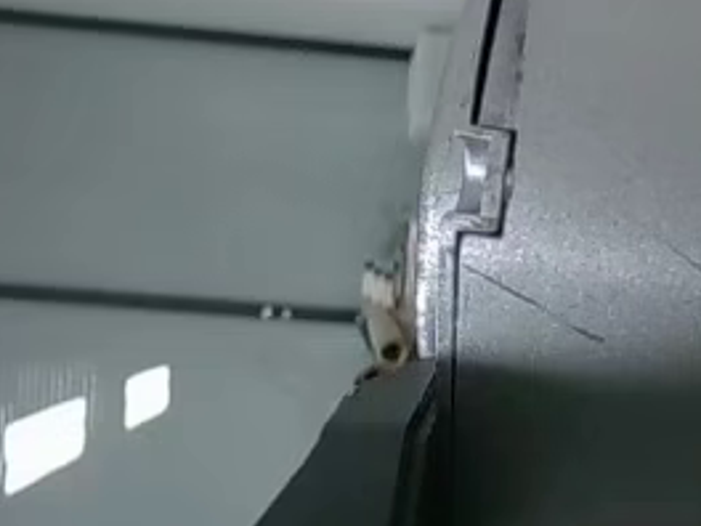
From the viewpoint of this photo, point column 442, row 487 is 3 in away.
Looking through the camera, point column 577, row 62 is about 3 in away.
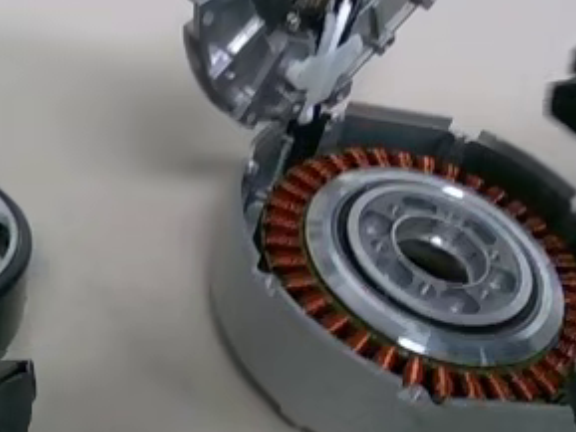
From the viewpoint of this photo, point column 286, row 359 is 6 in away.
Looking through the camera, point column 100, row 369 is about 6 in away.
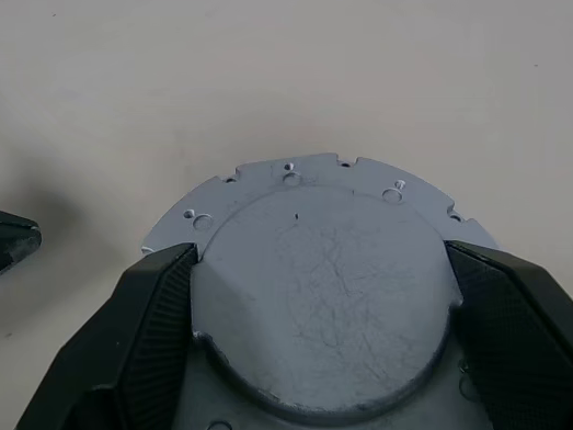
From the viewpoint of this photo, point column 237, row 425 is 3 in away.
Looking through the camera, point column 316, row 318 is about 3 in away.
